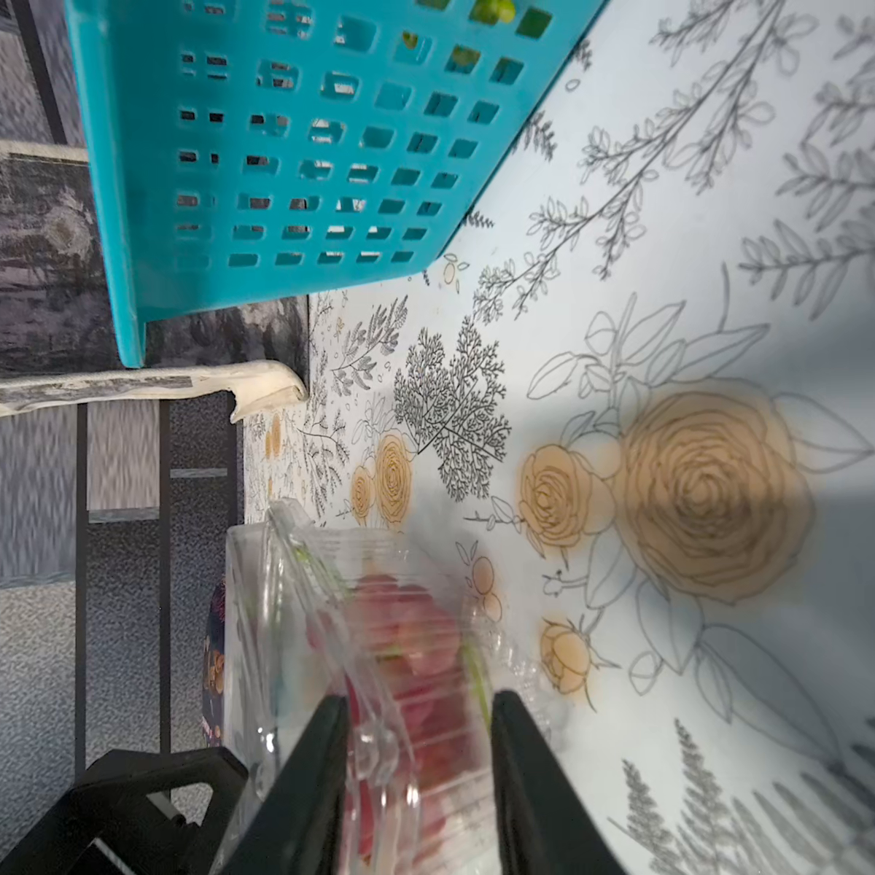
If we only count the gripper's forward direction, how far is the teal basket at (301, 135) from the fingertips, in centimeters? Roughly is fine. The teal basket at (301, 135): 7 cm.
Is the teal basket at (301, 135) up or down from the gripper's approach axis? Move up.
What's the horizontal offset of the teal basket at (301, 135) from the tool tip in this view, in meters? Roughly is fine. It comes to 0.03 m to the left.
